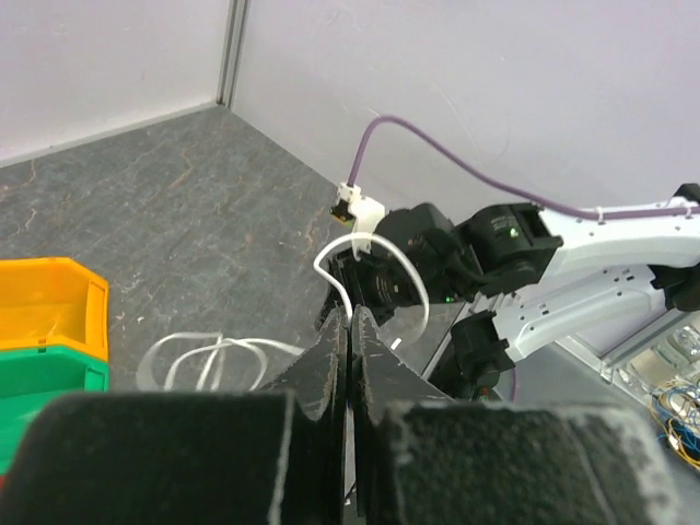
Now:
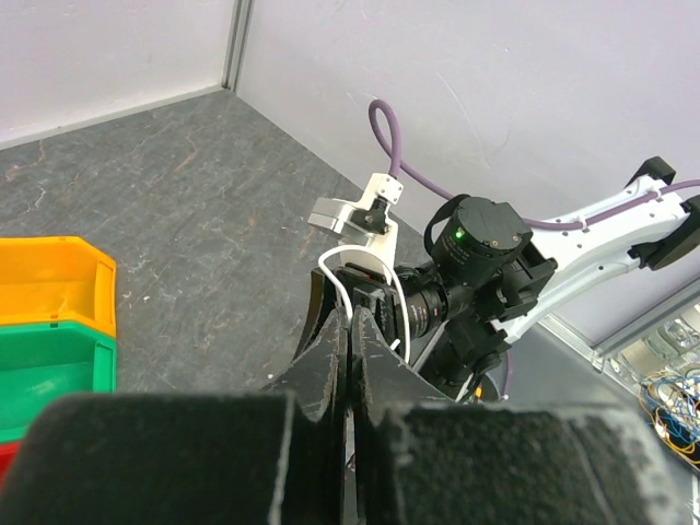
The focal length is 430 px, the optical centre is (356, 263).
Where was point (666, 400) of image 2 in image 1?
[679, 411]
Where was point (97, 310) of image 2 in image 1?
[89, 333]
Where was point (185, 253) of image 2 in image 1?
[180, 271]
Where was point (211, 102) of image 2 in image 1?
[206, 118]
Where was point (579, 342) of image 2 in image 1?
[586, 353]
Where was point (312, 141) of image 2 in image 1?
[308, 155]
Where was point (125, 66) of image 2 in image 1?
[118, 84]
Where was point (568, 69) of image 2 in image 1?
[565, 76]
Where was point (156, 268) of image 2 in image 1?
[151, 288]
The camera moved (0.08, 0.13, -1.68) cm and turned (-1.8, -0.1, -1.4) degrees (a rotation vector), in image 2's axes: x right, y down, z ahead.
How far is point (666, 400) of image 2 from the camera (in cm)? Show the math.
Match in image 1: (679, 411)
Lens distortion: small
Corrected for the turn = (679, 411) rotated by (1.8, 0.1, 1.4) degrees = (673, 404)
Disparity in x = 673 − 666 = 7 px, too small to triangulate
Depth by eye ≈ 81.3 cm
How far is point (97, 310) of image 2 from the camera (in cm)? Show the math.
Match in image 1: (89, 333)
Lens distortion: small
Corrected for the turn = (89, 333) rotated by (1.8, 0.1, 1.4) degrees = (90, 313)
Disparity in x = 90 − 97 = -7 px, too small to triangulate
Depth by eye ≈ 50.8 cm
